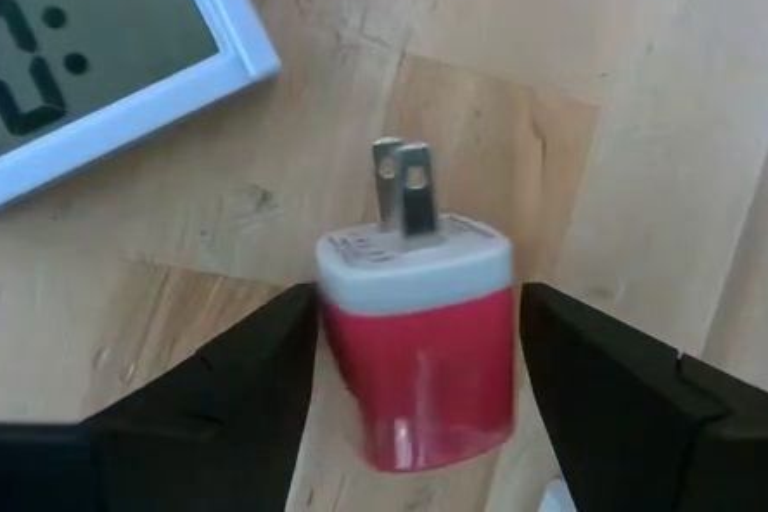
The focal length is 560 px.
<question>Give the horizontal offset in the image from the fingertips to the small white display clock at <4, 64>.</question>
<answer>Maybe 2.4 inches left.</answer>
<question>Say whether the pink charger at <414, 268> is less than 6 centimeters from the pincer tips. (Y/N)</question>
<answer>Y.</answer>
